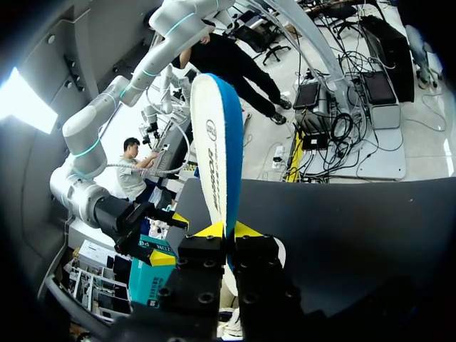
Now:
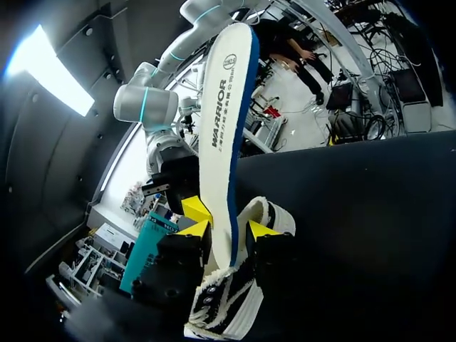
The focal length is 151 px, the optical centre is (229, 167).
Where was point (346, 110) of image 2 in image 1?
[313, 111]
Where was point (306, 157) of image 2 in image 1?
[288, 193]
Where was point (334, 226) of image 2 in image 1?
[313, 250]
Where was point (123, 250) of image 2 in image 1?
[109, 265]
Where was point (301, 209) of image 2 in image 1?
[288, 237]
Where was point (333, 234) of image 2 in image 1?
[313, 255]
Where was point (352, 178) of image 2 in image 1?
[326, 216]
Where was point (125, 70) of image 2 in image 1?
[86, 77]
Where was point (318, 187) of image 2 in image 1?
[300, 221]
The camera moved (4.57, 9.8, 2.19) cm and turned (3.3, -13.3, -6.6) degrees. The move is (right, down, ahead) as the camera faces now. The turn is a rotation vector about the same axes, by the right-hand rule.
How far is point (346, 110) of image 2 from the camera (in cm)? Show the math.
Match in image 1: (313, 111)
Lens distortion: too large to triangulate
Depth: about 66.1 cm
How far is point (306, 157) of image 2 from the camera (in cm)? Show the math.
Match in image 1: (288, 193)
Lens distortion: too large to triangulate
Depth: about 22.0 cm
